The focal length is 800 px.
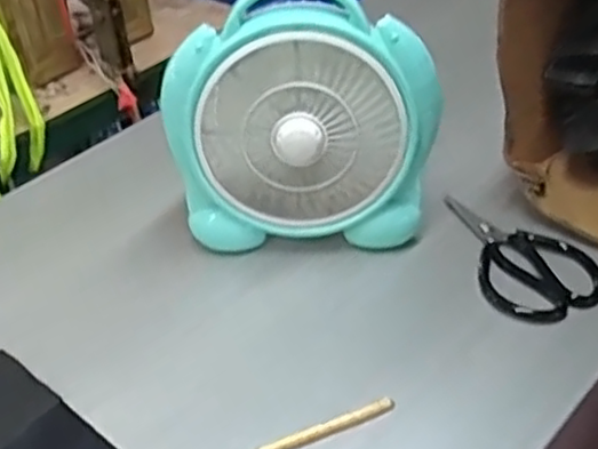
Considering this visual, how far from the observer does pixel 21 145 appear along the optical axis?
944 millimetres

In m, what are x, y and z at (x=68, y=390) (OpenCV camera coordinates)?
(-0.188, 0.135, 0.647)

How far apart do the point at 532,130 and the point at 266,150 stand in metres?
0.264

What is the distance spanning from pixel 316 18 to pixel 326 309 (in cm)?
24.3

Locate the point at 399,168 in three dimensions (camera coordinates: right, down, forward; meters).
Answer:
(0.089, -0.050, 0.717)

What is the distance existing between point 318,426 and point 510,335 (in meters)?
0.189

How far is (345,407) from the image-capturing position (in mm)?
627

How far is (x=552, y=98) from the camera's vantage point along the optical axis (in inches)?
30.97

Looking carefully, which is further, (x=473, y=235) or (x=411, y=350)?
(x=473, y=235)

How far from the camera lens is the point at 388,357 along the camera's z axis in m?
0.658

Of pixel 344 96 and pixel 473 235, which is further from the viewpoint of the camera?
pixel 473 235

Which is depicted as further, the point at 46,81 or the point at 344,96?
the point at 46,81

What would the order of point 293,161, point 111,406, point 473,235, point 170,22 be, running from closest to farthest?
point 111,406, point 293,161, point 473,235, point 170,22

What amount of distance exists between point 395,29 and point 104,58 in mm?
487

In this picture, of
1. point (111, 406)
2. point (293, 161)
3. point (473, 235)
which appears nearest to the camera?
point (111, 406)

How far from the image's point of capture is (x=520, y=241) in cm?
75.2

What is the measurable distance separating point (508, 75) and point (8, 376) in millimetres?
504

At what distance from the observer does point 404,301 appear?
703 millimetres

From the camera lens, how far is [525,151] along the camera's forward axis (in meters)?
0.776

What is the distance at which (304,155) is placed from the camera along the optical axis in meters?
0.697

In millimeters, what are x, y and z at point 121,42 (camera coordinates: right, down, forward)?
(-224, -230, 999)

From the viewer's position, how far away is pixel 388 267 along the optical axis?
737mm

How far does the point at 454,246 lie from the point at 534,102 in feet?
0.500
